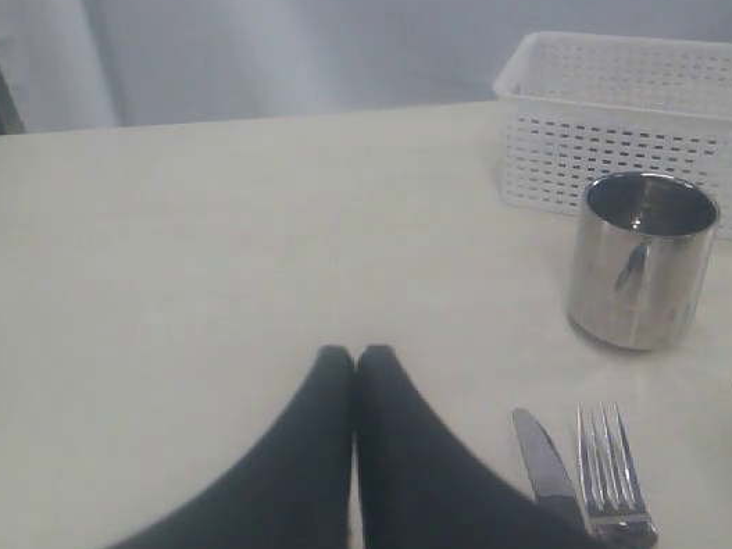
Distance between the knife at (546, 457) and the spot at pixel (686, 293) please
11.8 cm.
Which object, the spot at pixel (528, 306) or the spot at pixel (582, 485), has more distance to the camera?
The spot at pixel (528, 306).
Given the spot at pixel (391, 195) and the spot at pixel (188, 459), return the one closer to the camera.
The spot at pixel (188, 459).
